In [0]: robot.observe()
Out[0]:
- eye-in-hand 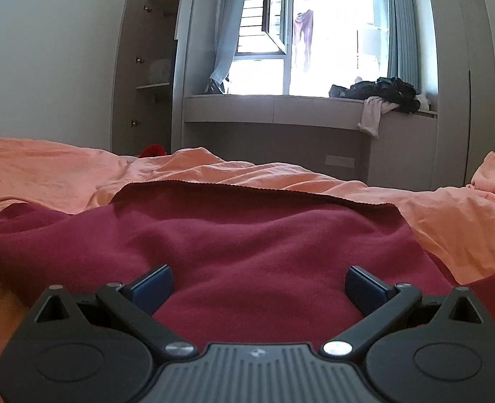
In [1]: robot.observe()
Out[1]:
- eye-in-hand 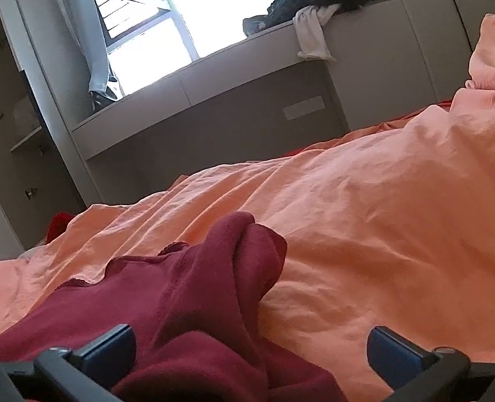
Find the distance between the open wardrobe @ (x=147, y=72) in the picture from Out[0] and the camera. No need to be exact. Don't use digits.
Two hundred seventeen centimetres
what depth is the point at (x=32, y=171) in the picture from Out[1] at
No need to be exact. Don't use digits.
Two hundred thirteen centimetres
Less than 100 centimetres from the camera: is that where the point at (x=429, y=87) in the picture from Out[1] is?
Nope
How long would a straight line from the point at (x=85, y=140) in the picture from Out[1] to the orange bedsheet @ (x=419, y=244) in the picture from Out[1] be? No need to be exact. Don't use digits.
One hundred ninety-nine centimetres
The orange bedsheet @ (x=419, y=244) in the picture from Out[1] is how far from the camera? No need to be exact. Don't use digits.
Twenty-four centimetres
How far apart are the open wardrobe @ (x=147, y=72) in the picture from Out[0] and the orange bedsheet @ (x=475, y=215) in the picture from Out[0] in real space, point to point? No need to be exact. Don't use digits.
Two hundred fifty-six centimetres
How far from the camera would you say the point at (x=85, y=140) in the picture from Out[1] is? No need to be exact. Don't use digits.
One hundred eighty-nine centimetres
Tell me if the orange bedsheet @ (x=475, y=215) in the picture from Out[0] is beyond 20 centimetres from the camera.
Yep
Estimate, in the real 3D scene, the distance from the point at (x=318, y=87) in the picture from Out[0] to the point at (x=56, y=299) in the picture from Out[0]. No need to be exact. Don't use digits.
Two hundred seventy-one centimetres
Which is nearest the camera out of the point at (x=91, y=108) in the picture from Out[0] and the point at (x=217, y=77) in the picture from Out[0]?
The point at (x=91, y=108) in the picture from Out[0]
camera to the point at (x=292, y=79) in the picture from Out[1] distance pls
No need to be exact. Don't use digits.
Two hundred thirteen centimetres
